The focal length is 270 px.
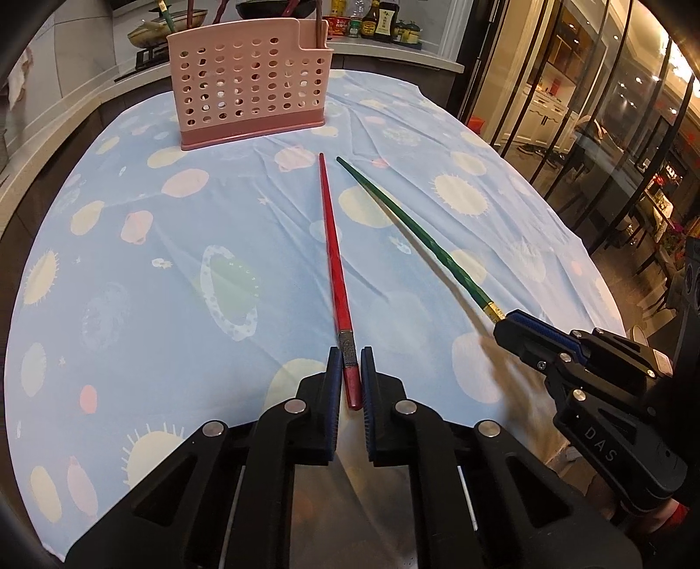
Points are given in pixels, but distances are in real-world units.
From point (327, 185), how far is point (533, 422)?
0.790ft

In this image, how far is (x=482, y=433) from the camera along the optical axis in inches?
2.38

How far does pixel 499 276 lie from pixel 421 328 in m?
0.091

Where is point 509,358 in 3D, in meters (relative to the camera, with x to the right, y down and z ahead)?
(0.108, 0.050, 0.155)

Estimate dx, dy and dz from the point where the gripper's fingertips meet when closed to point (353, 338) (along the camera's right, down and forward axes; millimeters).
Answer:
(2, -6, 14)

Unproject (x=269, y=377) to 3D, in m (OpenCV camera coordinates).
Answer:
(-0.042, 0.049, 0.130)

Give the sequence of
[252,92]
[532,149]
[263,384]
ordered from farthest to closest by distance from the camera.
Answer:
[532,149] > [252,92] > [263,384]

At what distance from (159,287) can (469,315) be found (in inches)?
8.25

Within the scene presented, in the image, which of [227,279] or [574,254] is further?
[574,254]

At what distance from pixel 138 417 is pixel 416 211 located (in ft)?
0.827

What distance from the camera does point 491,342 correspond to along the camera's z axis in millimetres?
160

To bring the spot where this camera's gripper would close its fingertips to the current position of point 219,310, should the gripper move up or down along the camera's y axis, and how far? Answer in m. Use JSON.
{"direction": "up", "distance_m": 0.019}

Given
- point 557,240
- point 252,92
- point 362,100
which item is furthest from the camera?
point 362,100

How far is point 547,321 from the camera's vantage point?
6.91 inches

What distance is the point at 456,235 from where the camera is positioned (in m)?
0.213

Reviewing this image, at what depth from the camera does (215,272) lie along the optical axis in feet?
0.524

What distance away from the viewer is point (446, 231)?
0.213 meters

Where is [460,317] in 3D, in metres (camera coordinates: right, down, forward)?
(0.073, 0.022, 0.168)

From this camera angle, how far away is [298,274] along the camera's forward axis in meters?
0.168

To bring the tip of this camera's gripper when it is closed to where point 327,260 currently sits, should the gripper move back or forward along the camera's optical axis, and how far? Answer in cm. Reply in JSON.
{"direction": "forward", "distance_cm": 4.7}

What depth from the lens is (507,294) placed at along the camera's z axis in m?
0.185

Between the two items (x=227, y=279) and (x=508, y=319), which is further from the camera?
(x=227, y=279)

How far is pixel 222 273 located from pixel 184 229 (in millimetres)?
59

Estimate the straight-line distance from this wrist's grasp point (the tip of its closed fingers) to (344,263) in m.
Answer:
0.068

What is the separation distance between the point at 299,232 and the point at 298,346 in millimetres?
85

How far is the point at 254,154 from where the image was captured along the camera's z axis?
0.240 metres
